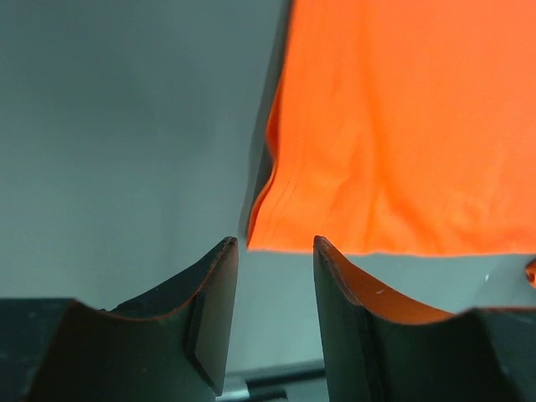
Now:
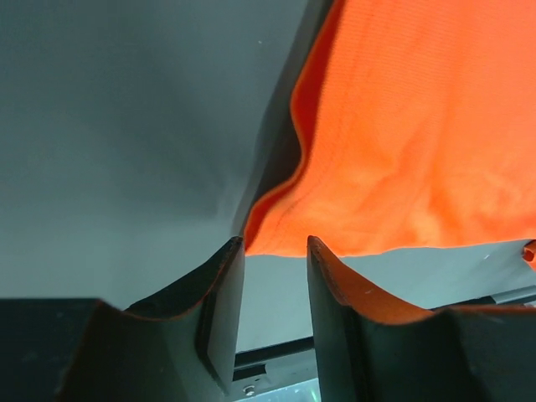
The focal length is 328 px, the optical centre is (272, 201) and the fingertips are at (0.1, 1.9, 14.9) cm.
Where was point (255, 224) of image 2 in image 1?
[253, 221]
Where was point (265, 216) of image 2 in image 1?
[259, 213]
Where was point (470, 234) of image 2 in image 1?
[449, 244]
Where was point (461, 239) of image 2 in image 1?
[440, 248]
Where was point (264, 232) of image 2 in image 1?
[259, 227]
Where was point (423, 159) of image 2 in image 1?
[367, 167]
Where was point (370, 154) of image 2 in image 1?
[325, 161]
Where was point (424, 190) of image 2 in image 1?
[378, 194]
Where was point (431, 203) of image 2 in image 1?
[393, 209]
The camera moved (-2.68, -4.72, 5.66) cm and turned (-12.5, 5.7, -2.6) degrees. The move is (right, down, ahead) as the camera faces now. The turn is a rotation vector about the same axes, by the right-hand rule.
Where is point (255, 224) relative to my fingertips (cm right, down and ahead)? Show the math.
Match in image 1: (253, 221)
Lens distortion: small
Without the rotation = (253, 221) rotated by (12.5, -5.7, 2.6) degrees = (220, 147)
Parallax in y = 147 - 224 = -77 px
Pixels from centre = 147 - 201 = -54 px
Depth = (focal length · move down - pixels from centre · move ahead) / parallax = (328 · (-4.72) - (-54) · 5.66) / (-77) = (-1548.16 - (-305.64)) / (-77) = -1242.52 / (-77) = 16.1 cm
Right of the camera = (x - centre x) · depth / focal length = (255 - 272) · 16.1 / 328 = -0.8 cm
Down from the camera = (y - centre y) · depth / focal length = (224 - 201) · 16.1 / 328 = 1.1 cm
From the fingertips = (right, down, depth) - fingertips = (-0.8, 1.1, 16.1) - (0.1, 1.9, 14.9) = (-0.9, -0.8, 1.2) cm
Between the fingers? maybe
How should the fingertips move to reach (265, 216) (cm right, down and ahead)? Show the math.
Match in image 1: (259, 213)
Lens distortion: small
Without the rotation = (259, 213) rotated by (12.5, -5.7, 2.6) degrees = (227, 139)
Parallax in y = 139 - 216 = -77 px
Pixels from centre = 139 - 201 = -62 px
Depth = (focal length · move down - pixels from centre · move ahead) / parallax = (328 · (-4.72) - (-62) · 5.66) / (-77) = (-1548.16 - (-350.92)) / (-77) = -1197.24 / (-77) = 15.5 cm
Right of the camera = (x - centre x) · depth / focal length = (265 - 272) · 15.5 / 328 = -0.3 cm
Down from the camera = (y - centre y) · depth / focal length = (216 - 201) · 15.5 / 328 = 0.7 cm
From the fingertips = (right, down, depth) - fingertips = (-0.3, 0.7, 15.5) - (0.1, 1.9, 14.9) = (-0.4, -1.2, 0.6) cm
Between the fingers? maybe
